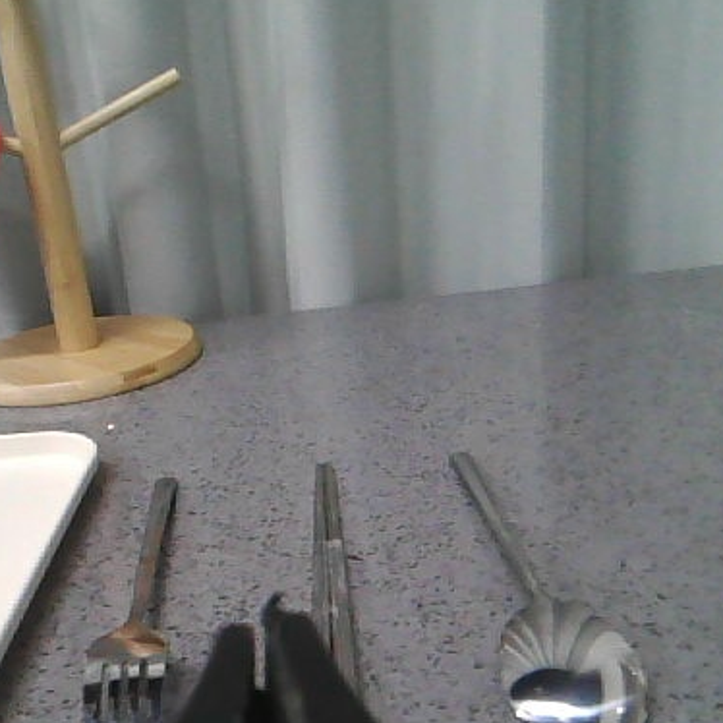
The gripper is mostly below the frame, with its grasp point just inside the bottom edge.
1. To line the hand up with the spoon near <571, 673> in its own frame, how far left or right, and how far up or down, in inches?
3.3 inches right, then 3.3 inches down
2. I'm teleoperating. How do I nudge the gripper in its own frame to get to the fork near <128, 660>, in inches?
1.5 inches left, then 3.3 inches down, then 5.2 inches forward
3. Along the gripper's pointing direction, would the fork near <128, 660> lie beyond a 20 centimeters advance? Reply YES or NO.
NO
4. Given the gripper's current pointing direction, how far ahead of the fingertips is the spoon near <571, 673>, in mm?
125 millimeters
